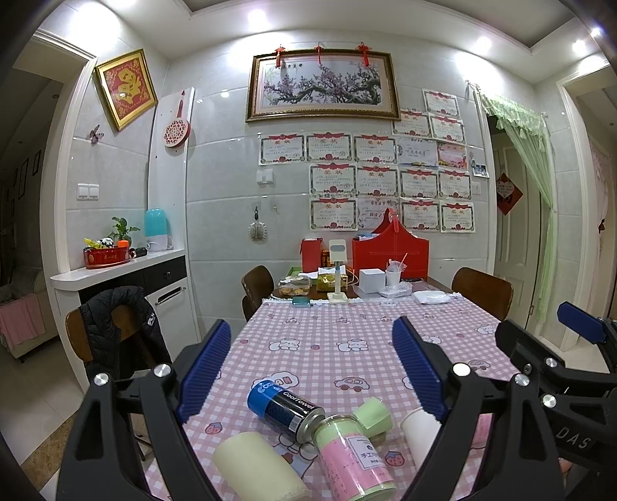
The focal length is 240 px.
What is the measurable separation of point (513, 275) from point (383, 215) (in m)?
1.683

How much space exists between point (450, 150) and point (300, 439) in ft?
5.440

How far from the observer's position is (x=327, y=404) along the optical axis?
0.365 metres

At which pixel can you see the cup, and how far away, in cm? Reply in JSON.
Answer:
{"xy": [418, 432], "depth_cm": 22.5}

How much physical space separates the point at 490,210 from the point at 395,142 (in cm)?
82.9

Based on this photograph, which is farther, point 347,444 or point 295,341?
point 295,341

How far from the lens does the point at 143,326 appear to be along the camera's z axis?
78.3 centimetres

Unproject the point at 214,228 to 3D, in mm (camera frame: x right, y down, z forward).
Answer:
(-612, -190, 1423)

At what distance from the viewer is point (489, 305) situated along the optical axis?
78.1 cm

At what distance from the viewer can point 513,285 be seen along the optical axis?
1.723 m

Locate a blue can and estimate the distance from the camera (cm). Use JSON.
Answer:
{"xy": [284, 409], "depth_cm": 28.6}

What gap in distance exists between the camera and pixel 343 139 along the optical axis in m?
1.291

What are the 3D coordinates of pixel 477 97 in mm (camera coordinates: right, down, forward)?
(1244, -1200, 1131)

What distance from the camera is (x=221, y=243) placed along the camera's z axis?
143.5 cm

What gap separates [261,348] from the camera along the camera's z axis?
563 mm

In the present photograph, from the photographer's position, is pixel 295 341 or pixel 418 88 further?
pixel 418 88

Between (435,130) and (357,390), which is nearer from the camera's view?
(357,390)

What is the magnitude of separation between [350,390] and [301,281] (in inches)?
25.25

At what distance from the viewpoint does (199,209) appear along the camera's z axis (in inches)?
55.46

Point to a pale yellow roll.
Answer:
(253, 464)
